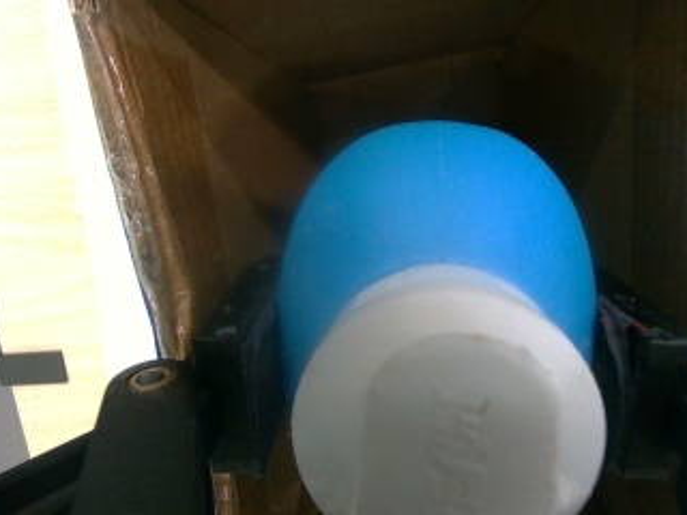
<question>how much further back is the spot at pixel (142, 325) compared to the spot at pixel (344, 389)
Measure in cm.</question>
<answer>Approximately 22.0 centimeters.</answer>
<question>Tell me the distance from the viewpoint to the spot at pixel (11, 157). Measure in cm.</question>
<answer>28.2 centimeters from the camera.</answer>
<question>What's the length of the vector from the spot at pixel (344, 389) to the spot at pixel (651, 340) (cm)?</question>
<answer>I get 4.5 centimeters.</answer>
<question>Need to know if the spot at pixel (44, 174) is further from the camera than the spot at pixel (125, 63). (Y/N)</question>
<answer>Y</answer>
